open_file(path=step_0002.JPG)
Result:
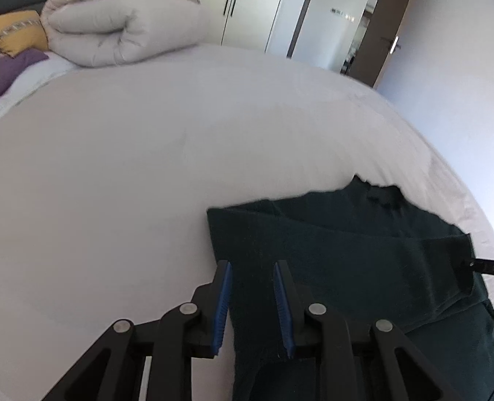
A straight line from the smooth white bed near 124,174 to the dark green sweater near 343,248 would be 11 inches long.
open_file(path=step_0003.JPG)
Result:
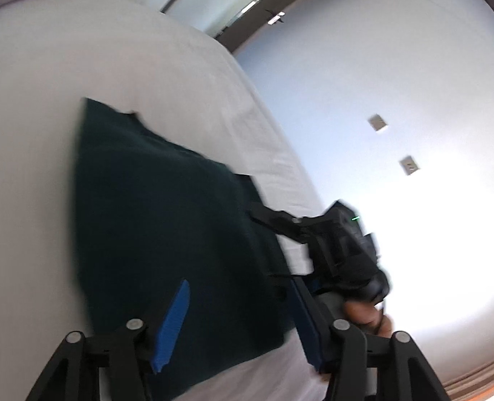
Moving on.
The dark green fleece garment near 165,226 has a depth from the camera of 8 inches.
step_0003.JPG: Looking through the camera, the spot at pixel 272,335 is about 9 inches away.
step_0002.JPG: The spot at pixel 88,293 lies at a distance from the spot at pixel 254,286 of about 6 inches.
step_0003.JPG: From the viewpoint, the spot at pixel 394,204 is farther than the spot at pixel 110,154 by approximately 34 inches.
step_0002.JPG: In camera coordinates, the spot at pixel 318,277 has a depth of 8 inches.
